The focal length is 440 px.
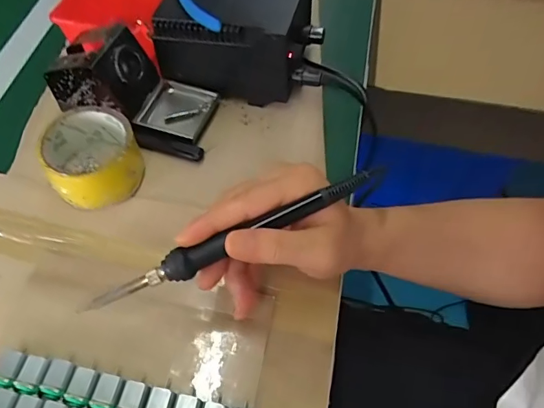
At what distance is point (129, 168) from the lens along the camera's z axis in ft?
1.29

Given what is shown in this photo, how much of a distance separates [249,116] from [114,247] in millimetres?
198

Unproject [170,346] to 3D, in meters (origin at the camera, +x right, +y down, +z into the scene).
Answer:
(-0.079, 0.111, 0.328)

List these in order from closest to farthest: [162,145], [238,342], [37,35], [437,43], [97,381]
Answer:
[97,381], [238,342], [162,145], [37,35], [437,43]

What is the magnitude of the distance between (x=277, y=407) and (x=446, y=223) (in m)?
0.21

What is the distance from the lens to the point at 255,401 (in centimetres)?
31.1

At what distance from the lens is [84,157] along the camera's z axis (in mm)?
429

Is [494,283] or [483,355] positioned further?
[483,355]

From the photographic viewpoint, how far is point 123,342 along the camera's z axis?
328mm

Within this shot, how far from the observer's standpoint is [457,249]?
38.7cm

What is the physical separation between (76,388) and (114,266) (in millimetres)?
105

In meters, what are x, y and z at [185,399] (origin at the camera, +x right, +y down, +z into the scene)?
(-0.061, 0.138, 0.295)

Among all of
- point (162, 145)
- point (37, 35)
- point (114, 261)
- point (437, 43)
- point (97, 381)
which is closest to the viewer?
point (97, 381)

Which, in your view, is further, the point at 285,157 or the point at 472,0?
the point at 472,0

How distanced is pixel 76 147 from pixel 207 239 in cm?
23.0

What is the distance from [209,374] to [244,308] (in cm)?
6.0

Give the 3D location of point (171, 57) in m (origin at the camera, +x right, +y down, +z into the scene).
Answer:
(-0.105, -0.150, 0.459)

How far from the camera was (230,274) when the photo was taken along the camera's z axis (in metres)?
0.31

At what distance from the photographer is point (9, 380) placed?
292 millimetres

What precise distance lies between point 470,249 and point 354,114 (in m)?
0.18

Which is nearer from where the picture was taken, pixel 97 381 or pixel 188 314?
pixel 97 381

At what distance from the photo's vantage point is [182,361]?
12.68 inches

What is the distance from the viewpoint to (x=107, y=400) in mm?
290
